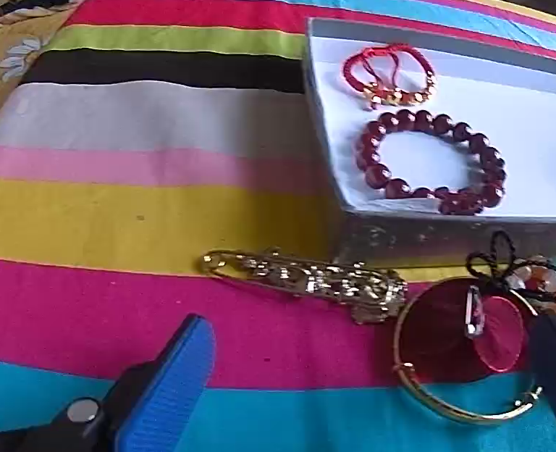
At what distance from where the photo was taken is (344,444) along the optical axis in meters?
0.13

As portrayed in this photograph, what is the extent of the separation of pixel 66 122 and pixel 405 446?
0.723 ft

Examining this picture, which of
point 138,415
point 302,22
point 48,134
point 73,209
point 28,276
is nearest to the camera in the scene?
point 138,415

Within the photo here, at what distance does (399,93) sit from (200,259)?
0.504 ft

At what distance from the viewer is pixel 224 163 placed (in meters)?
0.21

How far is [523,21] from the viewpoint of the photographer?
0.43 m

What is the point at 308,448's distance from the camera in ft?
0.41

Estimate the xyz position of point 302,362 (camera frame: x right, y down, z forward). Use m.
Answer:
(0.007, 0.046, 0.145)

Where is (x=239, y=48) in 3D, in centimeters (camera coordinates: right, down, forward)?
(-3.0, -12.0, 28.8)

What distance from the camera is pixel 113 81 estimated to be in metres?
0.25

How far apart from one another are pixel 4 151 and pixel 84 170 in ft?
0.18

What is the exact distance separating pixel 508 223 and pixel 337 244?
0.07m

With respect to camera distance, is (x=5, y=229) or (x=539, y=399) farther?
(x=5, y=229)

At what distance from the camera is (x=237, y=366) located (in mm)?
143

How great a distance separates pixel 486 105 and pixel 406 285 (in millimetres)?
165

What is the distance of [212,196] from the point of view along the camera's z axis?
19.3 centimetres

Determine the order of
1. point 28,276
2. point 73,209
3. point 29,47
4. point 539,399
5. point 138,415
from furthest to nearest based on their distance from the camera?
point 29,47
point 73,209
point 28,276
point 539,399
point 138,415

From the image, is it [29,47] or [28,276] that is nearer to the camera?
[28,276]

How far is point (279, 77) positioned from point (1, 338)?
0.687ft

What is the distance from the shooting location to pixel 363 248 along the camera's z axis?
162 millimetres

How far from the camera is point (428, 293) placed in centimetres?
15.1

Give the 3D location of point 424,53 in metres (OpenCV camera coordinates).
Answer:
(0.097, -0.118, 0.276)
